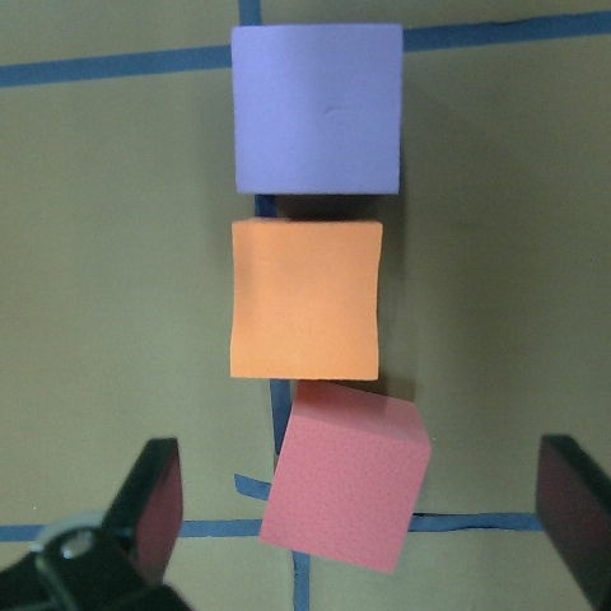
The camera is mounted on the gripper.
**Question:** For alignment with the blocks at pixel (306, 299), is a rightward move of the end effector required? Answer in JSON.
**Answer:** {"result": false}

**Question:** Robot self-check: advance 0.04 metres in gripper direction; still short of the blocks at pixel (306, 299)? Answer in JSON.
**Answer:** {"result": true}

